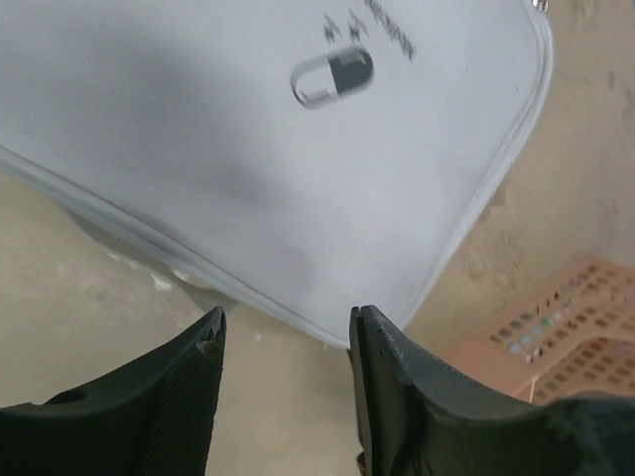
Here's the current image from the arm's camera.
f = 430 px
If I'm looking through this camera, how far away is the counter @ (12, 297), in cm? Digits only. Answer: 22.4
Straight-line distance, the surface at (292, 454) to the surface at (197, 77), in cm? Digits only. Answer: 34.6
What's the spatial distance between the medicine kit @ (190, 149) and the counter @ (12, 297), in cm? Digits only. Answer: 14.3
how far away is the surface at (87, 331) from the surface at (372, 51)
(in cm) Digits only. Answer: 22.2
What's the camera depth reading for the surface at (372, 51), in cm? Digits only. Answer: 19.3
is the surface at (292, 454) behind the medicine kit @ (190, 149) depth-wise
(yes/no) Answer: Yes.
